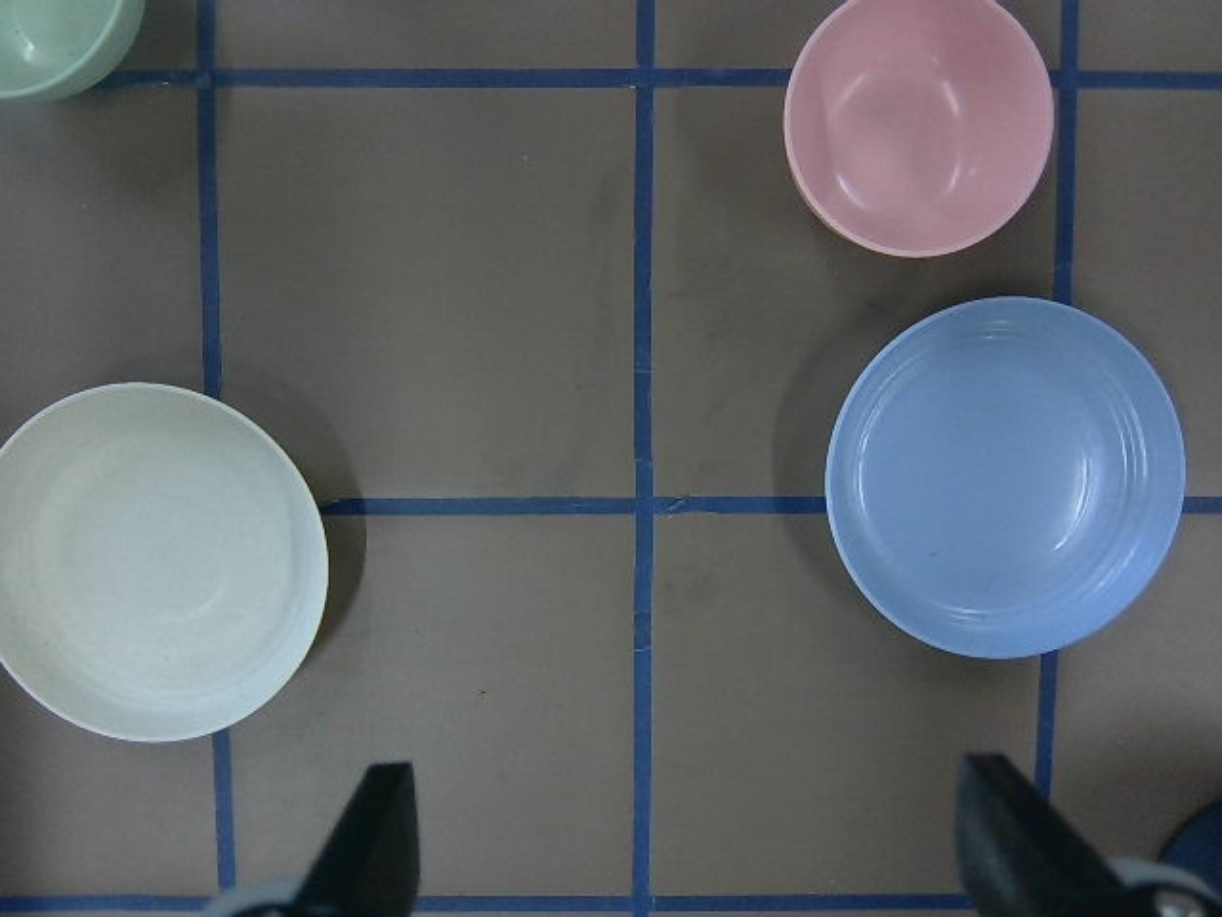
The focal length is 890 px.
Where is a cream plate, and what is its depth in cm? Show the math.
Pixel: (159, 558)
Edge pixels: (165, 384), (165, 742)
Size in pixels = 742 - 384 = 358 px
Physical size: about 20.0 cm
Distance from the camera = focal length * physical size / size in pixels = 890 * 20.0 / 358 = 49.7 cm
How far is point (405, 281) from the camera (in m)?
0.503
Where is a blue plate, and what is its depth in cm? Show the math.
Pixel: (1007, 476)
Edge pixels: (1006, 297), (1006, 658)
Size in pixels = 658 - 297 = 361 px
Physical size: about 20.3 cm
Distance from the camera = focal length * physical size / size in pixels = 890 * 20.3 / 361 = 50.0 cm
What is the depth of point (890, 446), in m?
0.508
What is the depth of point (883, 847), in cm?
53.0
